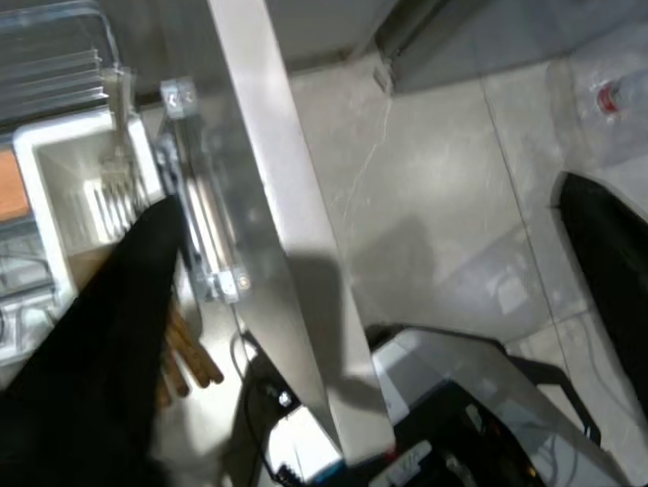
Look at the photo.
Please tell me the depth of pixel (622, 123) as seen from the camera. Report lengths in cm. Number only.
98.7
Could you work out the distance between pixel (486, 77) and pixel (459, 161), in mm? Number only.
184
